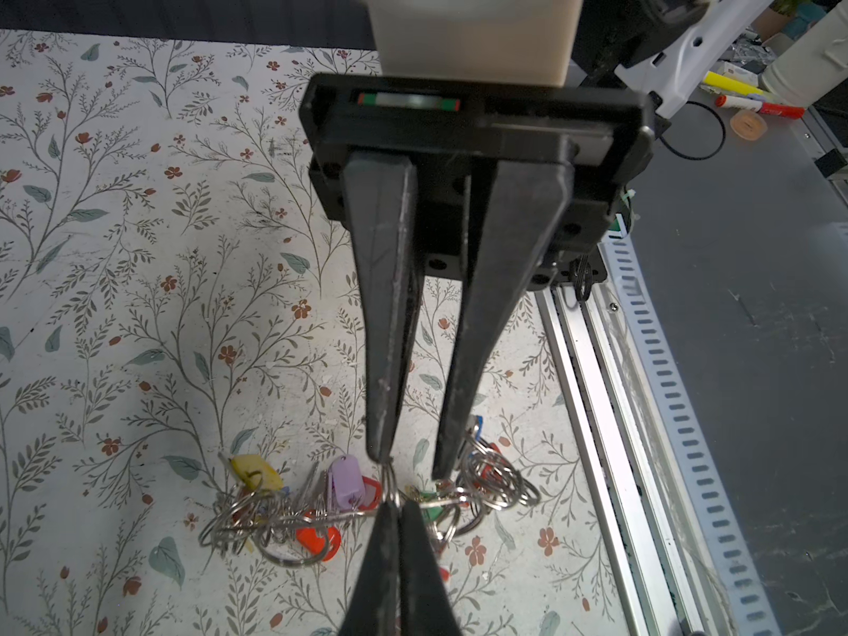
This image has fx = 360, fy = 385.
If the yellow tag near (253, 471) must leave the photo by the nearest side, which way does it travel, right or left?
left
From the camera's view, to which side is the yellow tag near (253, 471) displaced from the gripper, right or left?
left
